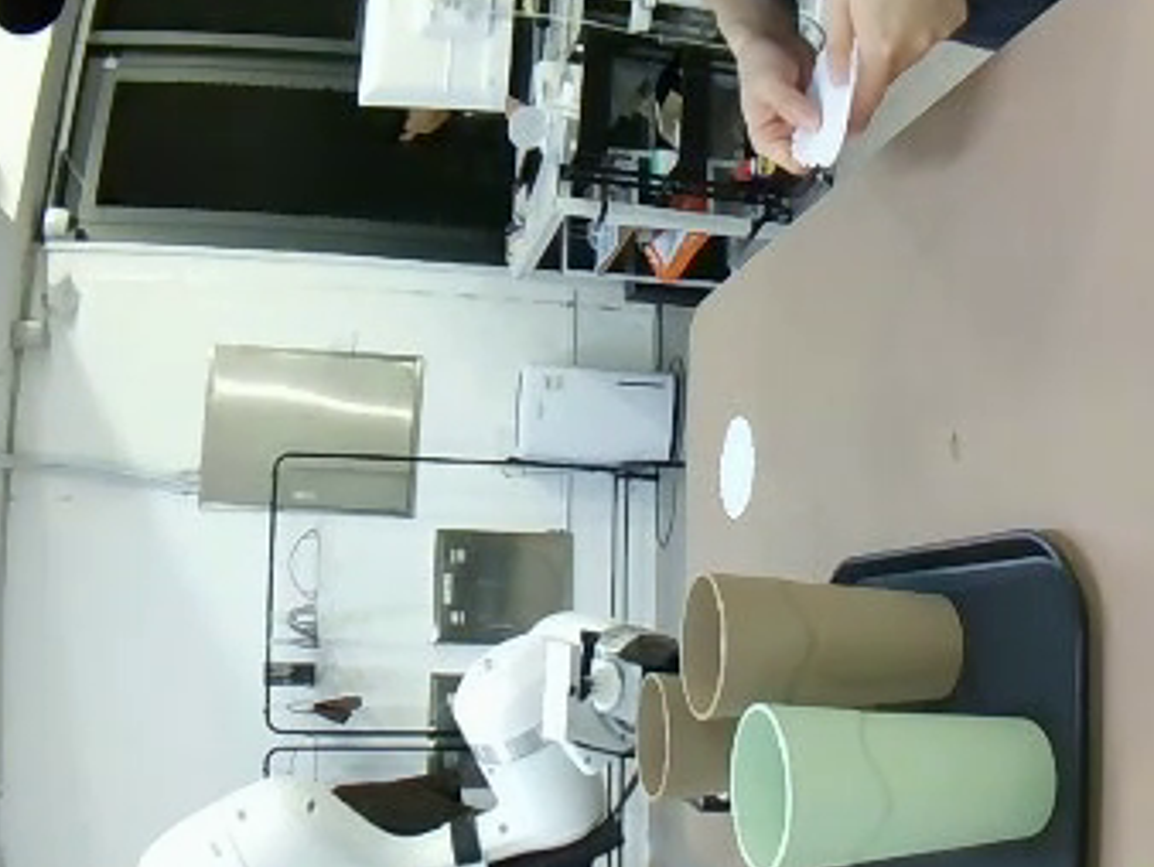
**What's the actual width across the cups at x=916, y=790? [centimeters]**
7.5 cm or so.

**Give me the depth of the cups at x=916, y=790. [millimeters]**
Estimated at 599 mm.

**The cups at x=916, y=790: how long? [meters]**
It measures roughly 0.177 m.

